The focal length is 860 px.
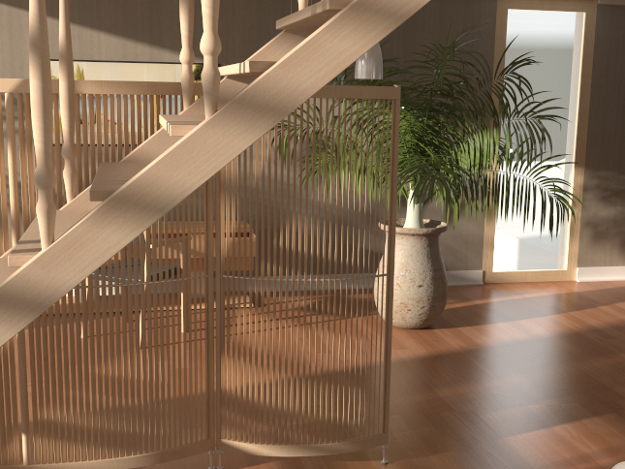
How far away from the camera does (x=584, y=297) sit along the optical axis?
6988mm

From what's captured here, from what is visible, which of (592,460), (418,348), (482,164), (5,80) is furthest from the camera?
(482,164)

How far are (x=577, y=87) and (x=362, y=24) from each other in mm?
5524

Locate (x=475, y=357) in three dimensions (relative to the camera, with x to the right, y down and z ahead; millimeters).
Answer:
(1018, 767, 5342)

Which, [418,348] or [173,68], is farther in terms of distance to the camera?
[173,68]

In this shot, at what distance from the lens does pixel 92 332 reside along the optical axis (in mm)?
3350

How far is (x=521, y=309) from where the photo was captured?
654 cm

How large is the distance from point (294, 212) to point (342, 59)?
4.09 feet

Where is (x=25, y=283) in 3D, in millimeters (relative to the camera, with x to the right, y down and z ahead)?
(-728, 125, 2191)

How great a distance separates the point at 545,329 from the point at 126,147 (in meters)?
3.72

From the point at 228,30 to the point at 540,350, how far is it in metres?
3.33

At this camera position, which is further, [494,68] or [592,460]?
[494,68]

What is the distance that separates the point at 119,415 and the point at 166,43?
12.5 ft

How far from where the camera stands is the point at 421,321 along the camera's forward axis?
584 centimetres

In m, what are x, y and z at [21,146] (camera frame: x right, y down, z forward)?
(-1.07, -0.32, 3.18)

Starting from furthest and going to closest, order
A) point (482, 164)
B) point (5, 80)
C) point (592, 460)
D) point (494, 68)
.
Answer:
point (494, 68) → point (482, 164) → point (592, 460) → point (5, 80)

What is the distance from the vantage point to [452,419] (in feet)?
14.2

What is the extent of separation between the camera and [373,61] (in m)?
4.17

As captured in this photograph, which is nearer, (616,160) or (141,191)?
(141,191)

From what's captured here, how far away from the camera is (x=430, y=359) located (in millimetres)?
5292

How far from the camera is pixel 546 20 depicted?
7156 millimetres

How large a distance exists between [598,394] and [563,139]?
10.5 ft

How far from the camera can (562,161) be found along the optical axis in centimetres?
740
